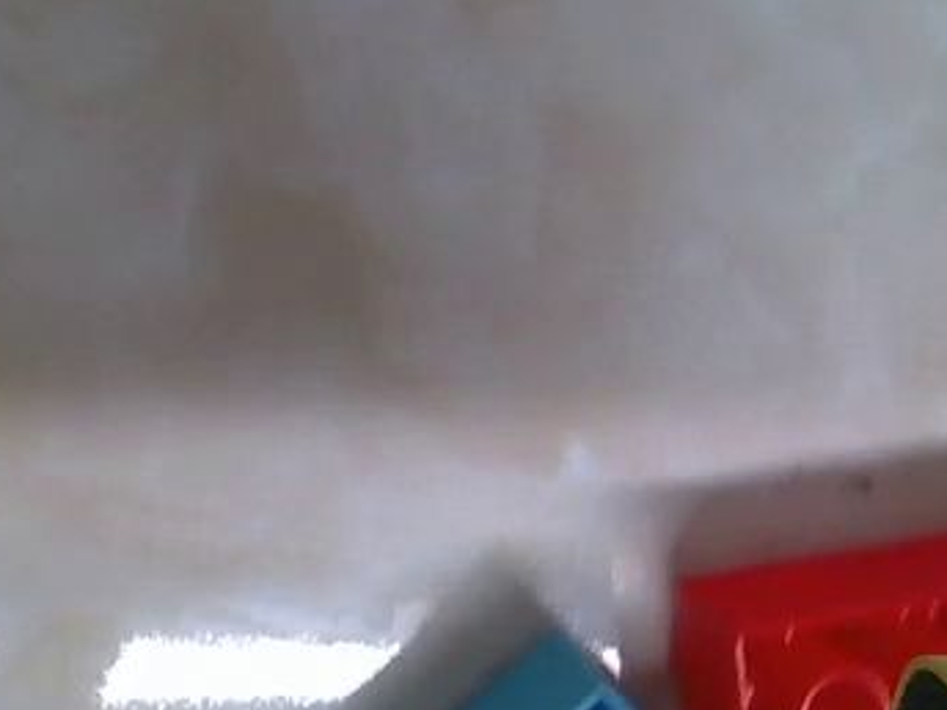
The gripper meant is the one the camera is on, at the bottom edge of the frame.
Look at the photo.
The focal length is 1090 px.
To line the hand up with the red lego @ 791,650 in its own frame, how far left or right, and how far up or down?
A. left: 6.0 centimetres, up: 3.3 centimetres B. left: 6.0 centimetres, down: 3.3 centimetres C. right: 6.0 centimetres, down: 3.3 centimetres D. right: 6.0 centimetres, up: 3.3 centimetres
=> C
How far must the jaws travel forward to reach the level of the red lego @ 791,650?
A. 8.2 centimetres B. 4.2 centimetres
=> B
